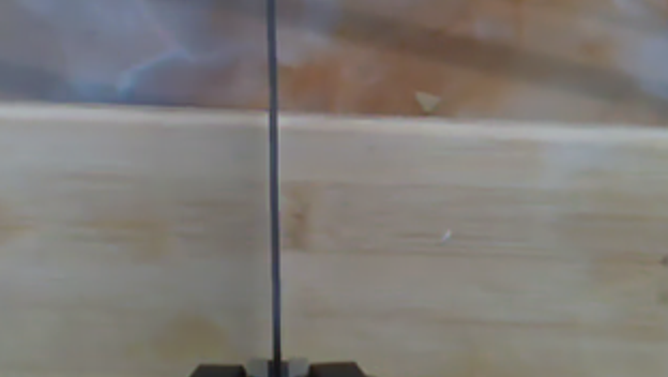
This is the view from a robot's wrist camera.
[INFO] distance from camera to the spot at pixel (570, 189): 28.5 centimetres
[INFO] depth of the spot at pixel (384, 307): 28.9 centimetres
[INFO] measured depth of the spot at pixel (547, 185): 28.4 centimetres
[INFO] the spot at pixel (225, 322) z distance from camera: 28.8 centimetres
